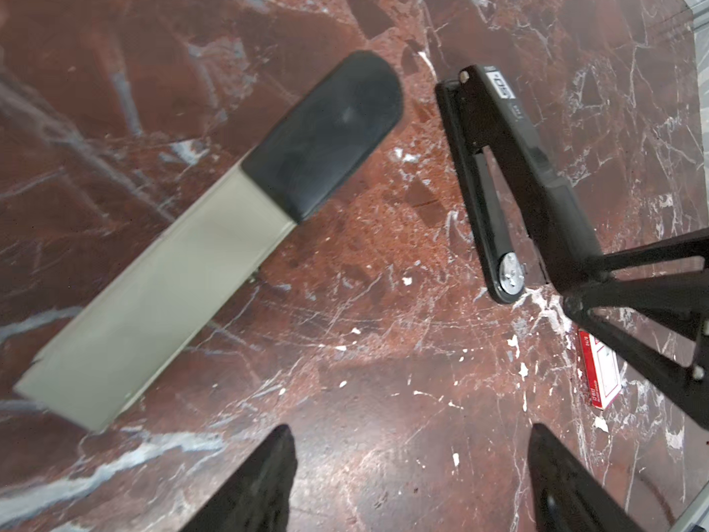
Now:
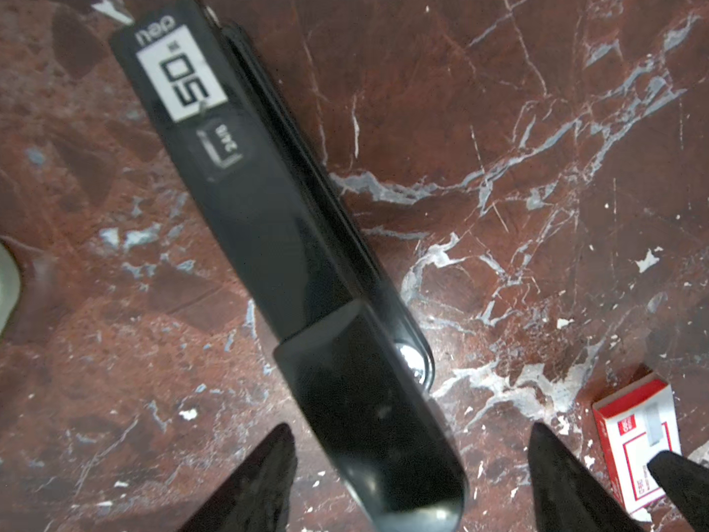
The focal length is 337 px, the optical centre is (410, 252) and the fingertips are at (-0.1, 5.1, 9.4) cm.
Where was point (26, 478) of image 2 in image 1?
[299, 309]
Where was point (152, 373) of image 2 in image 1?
[396, 244]
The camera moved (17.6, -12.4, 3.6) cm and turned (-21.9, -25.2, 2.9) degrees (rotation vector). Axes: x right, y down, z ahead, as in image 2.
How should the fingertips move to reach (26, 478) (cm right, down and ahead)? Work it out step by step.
Match in image 1: (299, 309)
Lens distortion: small
Corrected for the turn = (299, 309) rotated by (21.9, 25.2, -2.9) degrees = (452, 178)
Parallax in x = 452 − 26 = 426 px
Pixels from centre = 452 − 410 = 42 px
Depth = (focal length × move right − pixels from centre × move ahead) / parallax = (337 × 17.6 − 42 × 3.6) / 426 = (5931.2 − 151.2) / 426 = 5780 / 426 = 13.6 cm
Right of the camera ≈ -15.6 cm
Down from the camera ≈ 8.6 cm
From the fingertips = (right, down, depth) − fingertips = (-15.6, 8.6, 13.6) − (-0.1, 5.1, 9.4) = (-15.5, 3.5, 4.2) cm
Between the fingers? no
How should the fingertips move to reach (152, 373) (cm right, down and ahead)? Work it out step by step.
Match in image 1: (396, 244)
Lens distortion: small
Corrected for the turn = (396, 244) rotated by (21.9, 25.2, -2.9) degrees = (556, 94)
Parallax in x = 556 − 152 = 404 px
Pixels from centre = 556 − 410 = 146 px
Depth = (focal length × move right − pixels from centre × move ahead) / parallax = (337 × 17.6 − 146 × 3.6) / 404 = (5931.2 − 525.6) / 404 = 5405.6 / 404 = 13.4 cm
Right of the camera ≈ -10.3 cm
Down from the camera ≈ 4.5 cm
From the fingertips = (right, down, depth) − fingertips = (-10.3, 4.5, 13.4) − (-0.1, 5.1, 9.4) = (-10.2, -0.6, 4.0) cm
Between the fingers? no
